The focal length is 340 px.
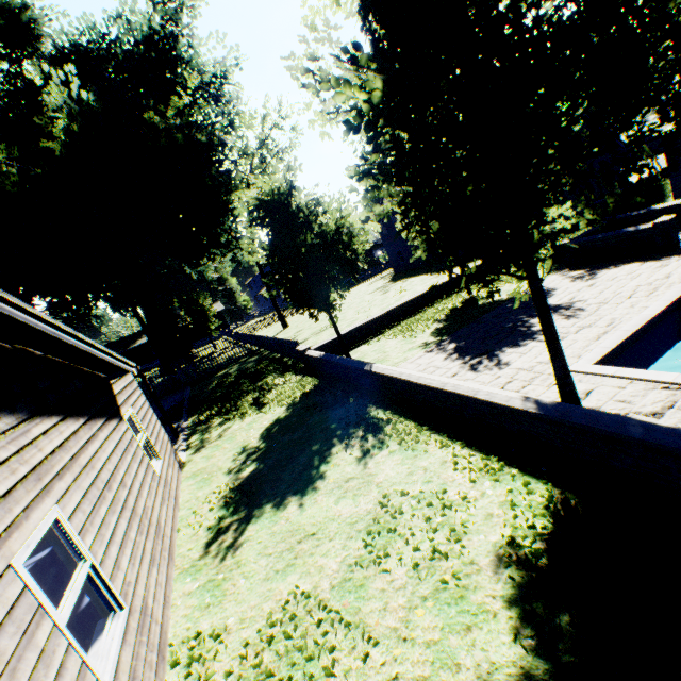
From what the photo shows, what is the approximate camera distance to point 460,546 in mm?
4262

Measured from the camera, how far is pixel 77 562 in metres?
3.89

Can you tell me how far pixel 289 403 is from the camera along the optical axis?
12000mm

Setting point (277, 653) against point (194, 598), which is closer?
point (277, 653)

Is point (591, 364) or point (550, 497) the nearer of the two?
point (550, 497)

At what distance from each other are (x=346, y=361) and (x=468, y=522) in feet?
22.9

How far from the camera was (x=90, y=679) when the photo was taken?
122 inches

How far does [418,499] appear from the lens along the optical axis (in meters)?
5.23

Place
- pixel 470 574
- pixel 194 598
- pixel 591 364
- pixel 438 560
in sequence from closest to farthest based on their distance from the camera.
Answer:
pixel 470 574 → pixel 438 560 → pixel 194 598 → pixel 591 364

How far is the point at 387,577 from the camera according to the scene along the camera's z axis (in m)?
4.28

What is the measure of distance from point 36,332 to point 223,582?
4.50m

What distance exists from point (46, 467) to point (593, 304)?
12.1 meters

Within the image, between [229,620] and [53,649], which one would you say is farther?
[229,620]

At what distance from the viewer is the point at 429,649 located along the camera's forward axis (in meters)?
3.37

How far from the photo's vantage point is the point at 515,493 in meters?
4.69

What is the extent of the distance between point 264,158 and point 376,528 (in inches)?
1202

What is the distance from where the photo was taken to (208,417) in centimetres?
1441

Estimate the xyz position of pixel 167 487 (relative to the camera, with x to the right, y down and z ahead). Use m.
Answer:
(-4.07, 3.47, 8.01)

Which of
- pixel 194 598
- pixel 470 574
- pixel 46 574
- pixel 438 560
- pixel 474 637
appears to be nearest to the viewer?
pixel 474 637

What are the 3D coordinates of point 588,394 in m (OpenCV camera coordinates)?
(4.39, 0.95, 6.02)

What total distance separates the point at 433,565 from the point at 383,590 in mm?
678

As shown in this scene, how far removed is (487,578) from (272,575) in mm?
3049

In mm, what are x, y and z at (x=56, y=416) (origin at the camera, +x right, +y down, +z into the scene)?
(-4011, 1076, 4816)
